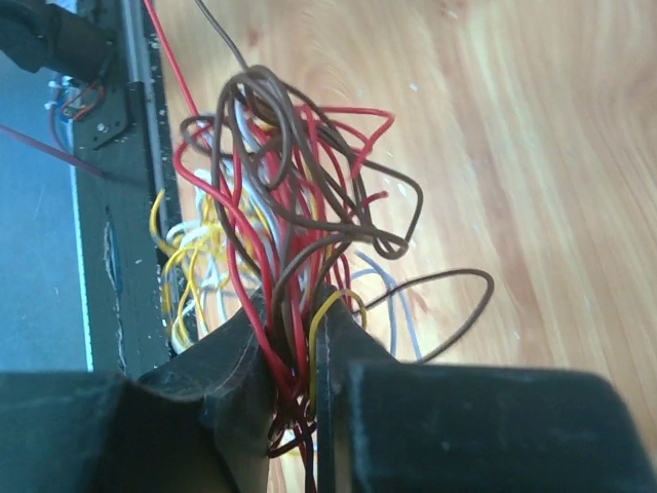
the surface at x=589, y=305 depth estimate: 24.3 cm
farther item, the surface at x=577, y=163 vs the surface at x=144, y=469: The surface at x=577, y=163
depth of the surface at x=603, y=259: 24.1 cm
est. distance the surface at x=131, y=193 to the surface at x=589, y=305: 40.8 cm
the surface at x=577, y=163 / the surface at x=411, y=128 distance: 10.3 cm
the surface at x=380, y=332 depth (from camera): 30.3 cm
